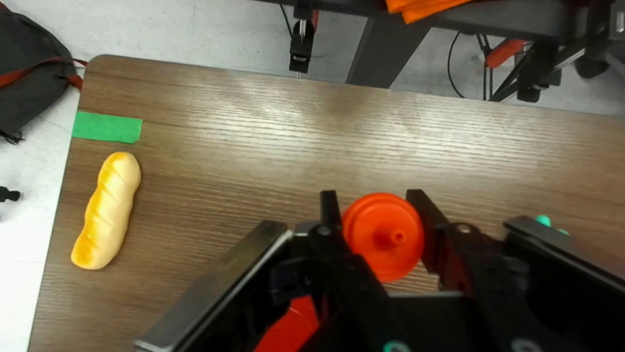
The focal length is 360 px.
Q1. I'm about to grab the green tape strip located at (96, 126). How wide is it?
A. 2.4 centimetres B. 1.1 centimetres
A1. A

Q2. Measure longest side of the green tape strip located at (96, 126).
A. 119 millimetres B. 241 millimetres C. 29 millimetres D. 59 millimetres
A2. D

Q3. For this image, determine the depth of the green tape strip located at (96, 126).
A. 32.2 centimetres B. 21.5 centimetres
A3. A

